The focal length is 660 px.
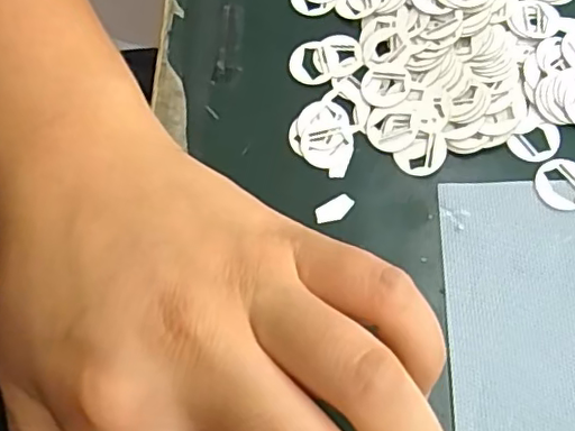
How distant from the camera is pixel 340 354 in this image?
143 millimetres

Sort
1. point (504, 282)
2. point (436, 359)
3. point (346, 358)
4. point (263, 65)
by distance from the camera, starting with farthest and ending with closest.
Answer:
point (263, 65)
point (504, 282)
point (436, 359)
point (346, 358)

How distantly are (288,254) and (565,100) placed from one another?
0.392 feet

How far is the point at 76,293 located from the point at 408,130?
0.120 meters

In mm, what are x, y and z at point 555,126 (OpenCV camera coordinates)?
(93, -31, 221)

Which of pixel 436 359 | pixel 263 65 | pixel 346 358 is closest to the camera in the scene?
pixel 346 358

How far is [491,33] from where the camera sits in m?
0.228

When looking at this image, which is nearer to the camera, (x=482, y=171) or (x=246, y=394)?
(x=246, y=394)

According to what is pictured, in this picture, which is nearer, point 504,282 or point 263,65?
point 504,282

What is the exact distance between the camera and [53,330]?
0.159 meters

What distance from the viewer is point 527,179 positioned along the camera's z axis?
0.219 metres

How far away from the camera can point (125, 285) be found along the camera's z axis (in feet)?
0.525

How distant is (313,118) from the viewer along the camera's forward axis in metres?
0.231

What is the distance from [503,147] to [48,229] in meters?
0.145

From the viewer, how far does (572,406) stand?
197 millimetres

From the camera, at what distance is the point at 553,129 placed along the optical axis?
221 millimetres

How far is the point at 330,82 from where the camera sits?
23.5 cm

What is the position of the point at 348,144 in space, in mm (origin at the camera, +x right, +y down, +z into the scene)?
(21, -25, 228)

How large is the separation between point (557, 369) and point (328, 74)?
4.90 inches

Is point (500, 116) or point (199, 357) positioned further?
point (500, 116)

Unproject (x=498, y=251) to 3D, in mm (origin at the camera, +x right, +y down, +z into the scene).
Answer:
(69, 12, 213)

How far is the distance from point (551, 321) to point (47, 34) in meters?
0.181
